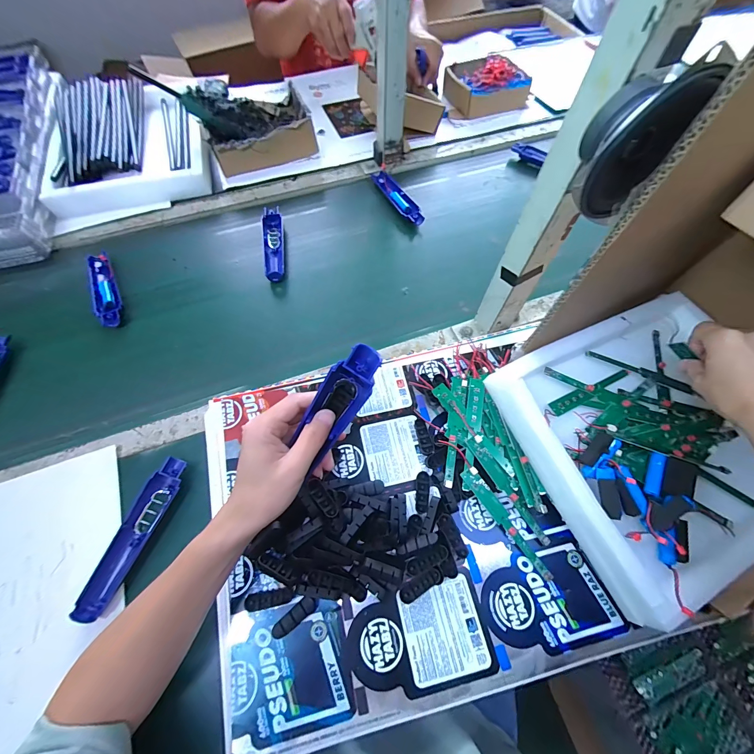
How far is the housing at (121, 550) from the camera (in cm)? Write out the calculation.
Edge pixels: (179, 459), (79, 623)
Actual size ≈ 22.3 cm
Size in pixels = √((179 − 79)² + (623 − 459)²) = 192 px
Focal length ≈ 340 px
Depth = focal length × actual size ÷ size in pixels = 340 × 22.3 ÷ 192 = 39.5 cm
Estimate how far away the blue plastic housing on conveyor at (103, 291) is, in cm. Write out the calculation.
Edge pixels: (100, 254), (111, 328)
Actual size ≈ 12.3 cm
Size in pixels = √((111 − 100)² + (328 − 254)²) = 75 px
Depth = focal length × actual size ÷ size in pixels = 340 × 12.3 ÷ 75 = 55.8 cm
